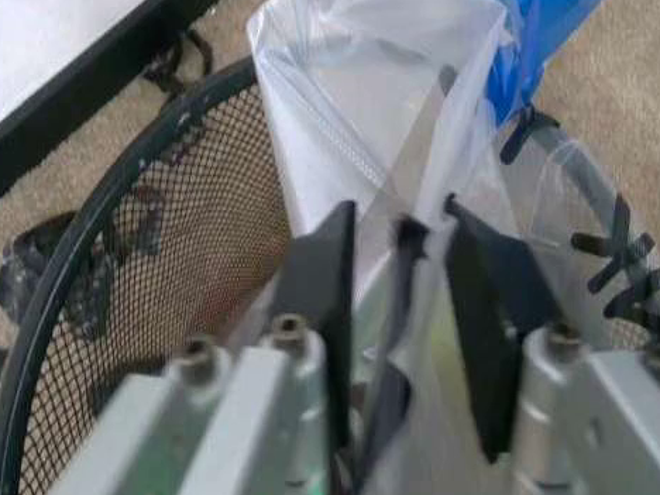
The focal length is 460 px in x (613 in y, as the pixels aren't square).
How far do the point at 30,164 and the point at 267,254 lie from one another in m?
0.230

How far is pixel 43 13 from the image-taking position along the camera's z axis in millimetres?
387

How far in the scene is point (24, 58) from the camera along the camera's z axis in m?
0.397

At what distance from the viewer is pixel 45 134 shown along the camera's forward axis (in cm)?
44.2

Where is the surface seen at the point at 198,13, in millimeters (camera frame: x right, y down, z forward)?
(-141, -189, 500)

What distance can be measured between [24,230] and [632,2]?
69.3 cm

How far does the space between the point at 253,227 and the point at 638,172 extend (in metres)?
0.409

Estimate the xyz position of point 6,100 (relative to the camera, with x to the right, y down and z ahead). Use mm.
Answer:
(-274, -94, 405)

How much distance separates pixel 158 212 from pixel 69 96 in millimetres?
113

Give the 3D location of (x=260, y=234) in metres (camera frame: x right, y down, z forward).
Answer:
(-0.066, -0.009, 0.450)

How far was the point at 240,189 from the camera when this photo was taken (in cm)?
46.0

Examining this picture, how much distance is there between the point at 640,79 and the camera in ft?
1.646

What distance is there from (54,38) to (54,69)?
0.023 meters

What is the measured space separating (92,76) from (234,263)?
19.0cm

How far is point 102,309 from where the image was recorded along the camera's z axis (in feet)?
1.383

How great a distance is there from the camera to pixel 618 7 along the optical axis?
53.0 centimetres

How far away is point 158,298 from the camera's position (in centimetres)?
42.7

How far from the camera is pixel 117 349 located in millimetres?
414
